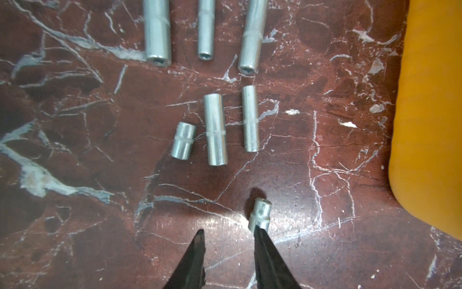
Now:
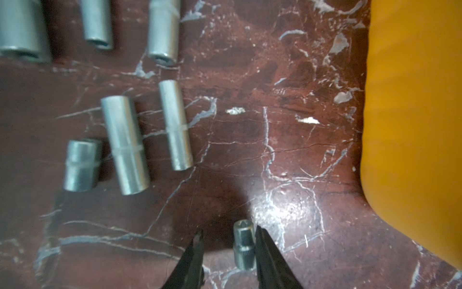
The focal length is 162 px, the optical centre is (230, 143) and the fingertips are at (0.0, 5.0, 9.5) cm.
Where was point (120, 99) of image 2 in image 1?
[217, 96]
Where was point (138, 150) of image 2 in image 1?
[223, 134]
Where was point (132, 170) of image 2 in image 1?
[218, 148]
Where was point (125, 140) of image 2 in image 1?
[216, 126]
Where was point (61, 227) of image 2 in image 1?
[157, 187]
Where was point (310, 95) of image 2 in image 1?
[351, 105]
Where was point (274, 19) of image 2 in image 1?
[327, 45]
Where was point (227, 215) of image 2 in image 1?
[278, 193]
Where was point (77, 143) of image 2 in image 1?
[185, 124]
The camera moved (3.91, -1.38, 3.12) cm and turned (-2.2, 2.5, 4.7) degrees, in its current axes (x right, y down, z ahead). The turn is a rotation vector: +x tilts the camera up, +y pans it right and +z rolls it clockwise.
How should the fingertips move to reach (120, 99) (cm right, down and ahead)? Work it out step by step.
Match in image 1: (217, 96)
Lens distortion: small
Without the rotation = (217, 96) rotated by (2.2, -2.5, -4.7) degrees = (206, 90)
Parallax in x = 206 − 120 = 86 px
Pixels from centre = 206 − 230 = -24 px
Depth = (focal length × move right − pixels from centre × move ahead) ÷ parallax = (162 × 3.91 − (-24) × 3.12) ÷ 86 = (633.42 − (-74.88)) ÷ 86 = 708.3 ÷ 86 = 8.2 cm
Right of the camera = (x − centre x) × depth ÷ focal length = (120 − 230) × 8.2 ÷ 162 = -5.6 cm
Down from the camera = (y − centre y) × depth ÷ focal length = (99 − 143) × 8.2 ÷ 162 = -2.2 cm
From the fingertips = (right, down, depth) − fingertips = (-5.6, -2.2, 8.2) − (0.0, 5.0, 9.5) = (-5.6, -7.2, -1.3) cm
Would the fingertips close on that exact spot? no
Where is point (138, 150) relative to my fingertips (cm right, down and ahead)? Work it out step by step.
Match in image 1: (223, 134)
Lens distortion: small
Without the rotation = (223, 134) rotated by (2.2, -2.5, -4.7) degrees = (215, 129)
Parallax in x = 215 − 138 = 77 px
Pixels from centre = 215 − 230 = -15 px
Depth = (focal length × move right − pixels from centre × move ahead) ÷ parallax = (162 × 3.91 − (-15) × 3.12) ÷ 77 = (633.42 − (-46.8)) ÷ 77 = 680.22 ÷ 77 = 8.8 cm
Right of the camera = (x − centre x) × depth ÷ focal length = (138 − 230) × 8.8 ÷ 162 = -5.0 cm
Down from the camera = (y − centre y) × depth ÷ focal length = (150 − 143) × 8.8 ÷ 162 = 0.4 cm
From the fingertips = (right, down, depth) − fingertips = (-5.0, 0.4, 8.8) − (0.0, 5.0, 9.5) = (-5.0, -4.6, -0.7) cm
Would the fingertips close on that exact spot? no
